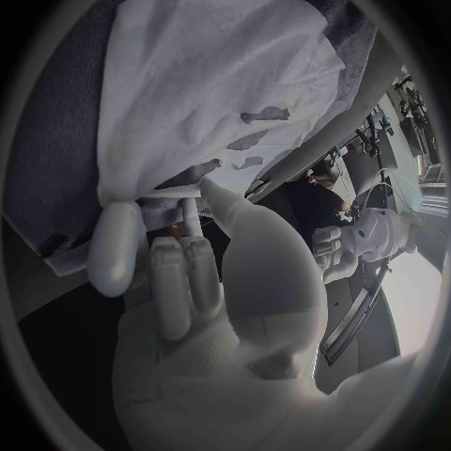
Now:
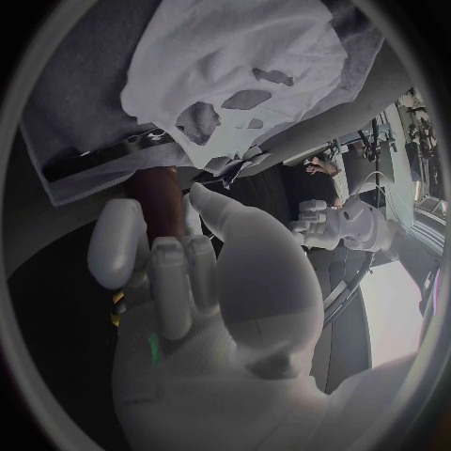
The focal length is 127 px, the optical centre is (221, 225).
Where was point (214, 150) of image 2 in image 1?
hidden
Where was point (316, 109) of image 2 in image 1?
[315, 129]
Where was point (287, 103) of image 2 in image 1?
[285, 133]
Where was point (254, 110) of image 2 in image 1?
[250, 149]
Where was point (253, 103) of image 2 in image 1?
[248, 145]
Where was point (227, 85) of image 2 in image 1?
[215, 140]
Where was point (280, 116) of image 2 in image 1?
[279, 146]
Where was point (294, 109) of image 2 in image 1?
[293, 136]
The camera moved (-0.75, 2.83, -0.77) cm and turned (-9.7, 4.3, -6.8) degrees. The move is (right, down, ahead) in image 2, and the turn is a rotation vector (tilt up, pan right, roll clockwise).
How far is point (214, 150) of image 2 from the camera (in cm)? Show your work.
In image 1: hidden, so can't triangulate
Depth by eye: about 17.1 cm
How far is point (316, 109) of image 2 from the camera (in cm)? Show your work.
In image 1: (315, 129)
Lens distortion: too large to triangulate
Depth by eye: about 14.2 cm
